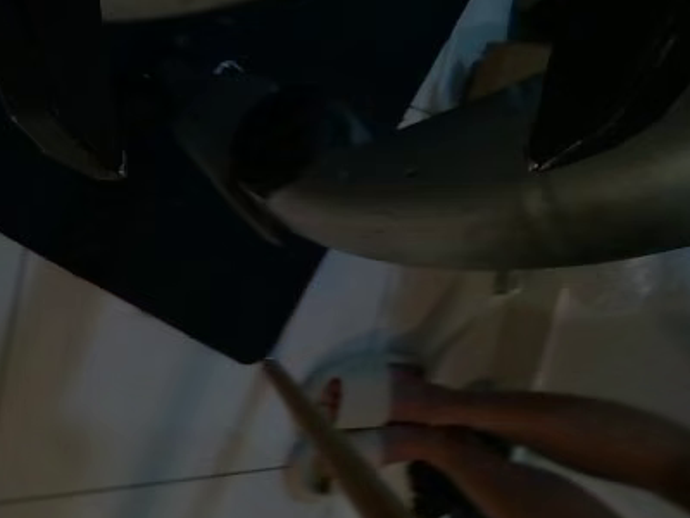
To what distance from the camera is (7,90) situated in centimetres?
7.7

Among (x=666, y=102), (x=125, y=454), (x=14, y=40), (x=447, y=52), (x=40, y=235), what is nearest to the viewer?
(x=14, y=40)

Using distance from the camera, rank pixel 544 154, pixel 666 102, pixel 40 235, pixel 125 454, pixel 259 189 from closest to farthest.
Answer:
1. pixel 666 102
2. pixel 544 154
3. pixel 259 189
4. pixel 40 235
5. pixel 125 454

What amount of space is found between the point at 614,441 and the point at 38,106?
1.02m

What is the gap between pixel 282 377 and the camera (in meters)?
0.91

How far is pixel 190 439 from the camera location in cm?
91.0

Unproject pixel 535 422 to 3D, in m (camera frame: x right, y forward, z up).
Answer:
(0.274, 1.048, -0.237)

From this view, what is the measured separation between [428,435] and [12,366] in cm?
60.8

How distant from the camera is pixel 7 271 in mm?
705

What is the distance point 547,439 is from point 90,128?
103.4cm

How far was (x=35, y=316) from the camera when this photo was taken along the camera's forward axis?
73.8 centimetres

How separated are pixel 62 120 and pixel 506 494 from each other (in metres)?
0.98

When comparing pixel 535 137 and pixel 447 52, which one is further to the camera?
pixel 447 52

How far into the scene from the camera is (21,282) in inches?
28.26

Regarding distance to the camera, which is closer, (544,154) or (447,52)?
(544,154)

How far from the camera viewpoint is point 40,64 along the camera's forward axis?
0.07 metres

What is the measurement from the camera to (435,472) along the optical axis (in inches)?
42.62

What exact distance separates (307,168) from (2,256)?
0.44 meters

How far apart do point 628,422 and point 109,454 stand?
688 mm

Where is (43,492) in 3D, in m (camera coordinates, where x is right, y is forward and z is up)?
(-0.356, 0.797, -0.279)

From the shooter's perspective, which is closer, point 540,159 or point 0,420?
point 540,159

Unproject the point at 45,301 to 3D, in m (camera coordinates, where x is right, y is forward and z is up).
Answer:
(-0.330, 0.741, -0.048)

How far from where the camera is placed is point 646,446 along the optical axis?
0.97m
